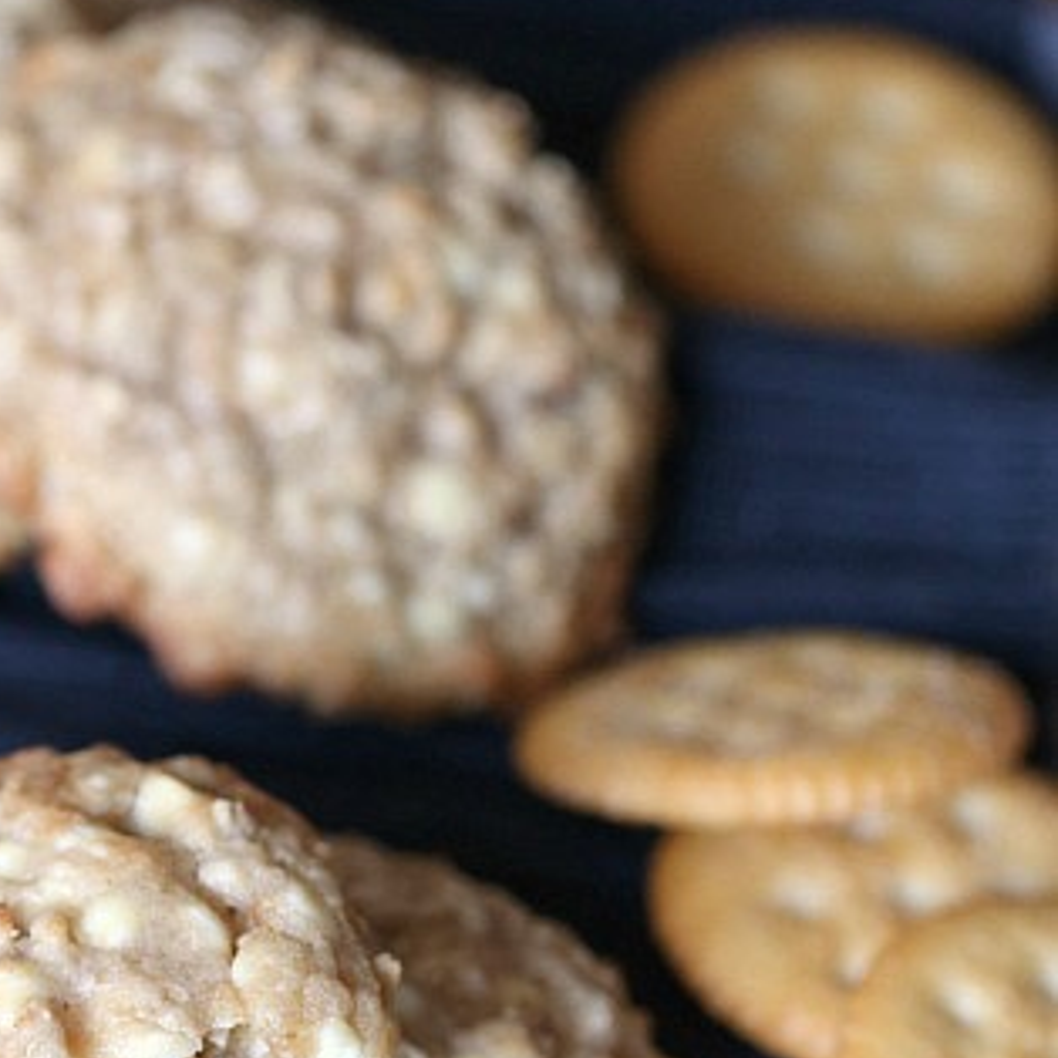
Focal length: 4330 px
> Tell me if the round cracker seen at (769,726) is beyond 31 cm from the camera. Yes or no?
Yes.
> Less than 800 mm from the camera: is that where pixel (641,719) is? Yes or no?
Yes.
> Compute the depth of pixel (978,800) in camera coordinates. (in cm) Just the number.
39.6
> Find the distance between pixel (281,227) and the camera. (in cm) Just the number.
39.8
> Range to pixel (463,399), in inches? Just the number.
16.0
